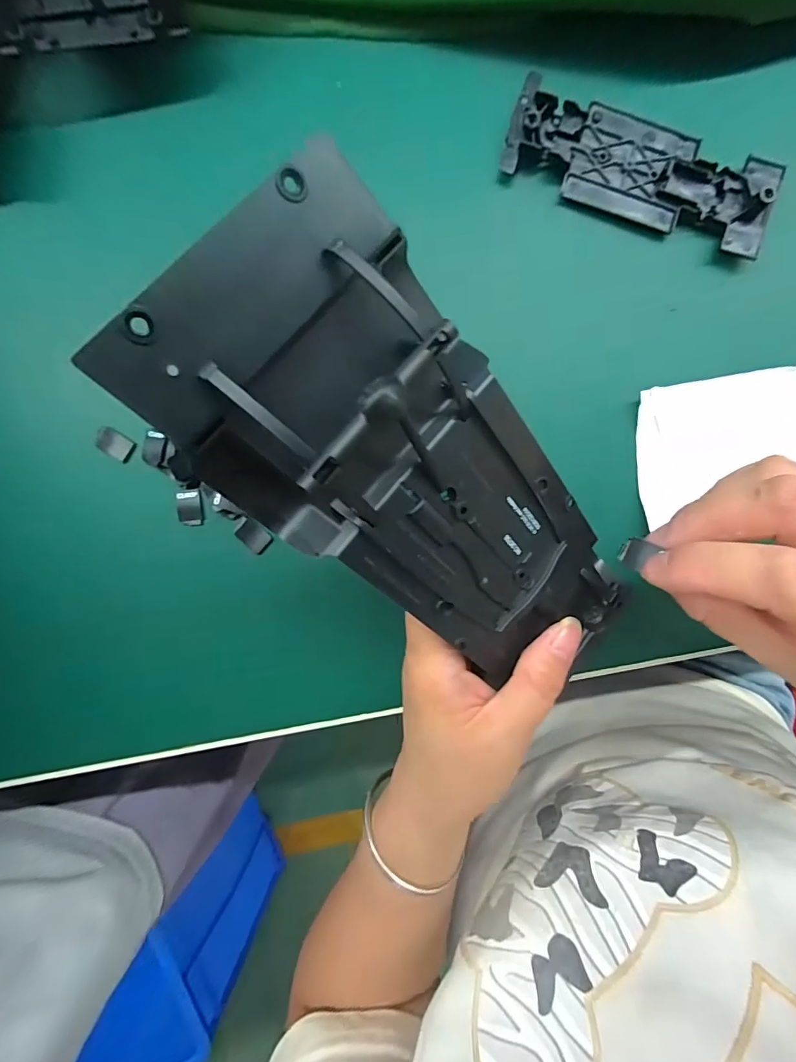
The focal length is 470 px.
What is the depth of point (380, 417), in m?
0.122
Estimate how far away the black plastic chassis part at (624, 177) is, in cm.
20.4
